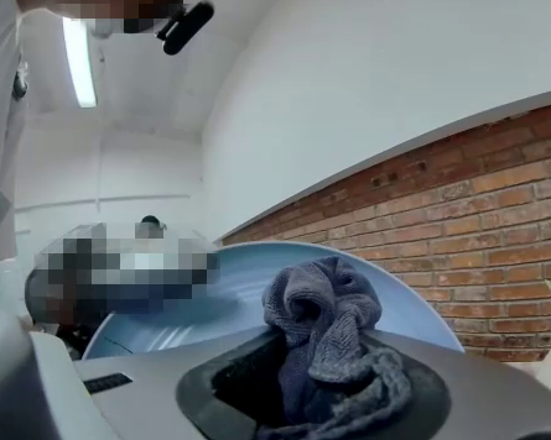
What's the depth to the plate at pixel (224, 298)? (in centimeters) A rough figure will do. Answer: Estimated at 15 cm.
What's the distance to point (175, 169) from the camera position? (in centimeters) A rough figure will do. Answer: I'd say 307 cm.
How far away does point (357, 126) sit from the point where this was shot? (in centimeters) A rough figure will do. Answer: 63 cm, roughly.
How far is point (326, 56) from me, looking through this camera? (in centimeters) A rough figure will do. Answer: Around 72 cm.
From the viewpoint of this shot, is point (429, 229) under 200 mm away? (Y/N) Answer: N.
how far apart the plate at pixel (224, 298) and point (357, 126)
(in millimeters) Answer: That's roughly 732 mm.
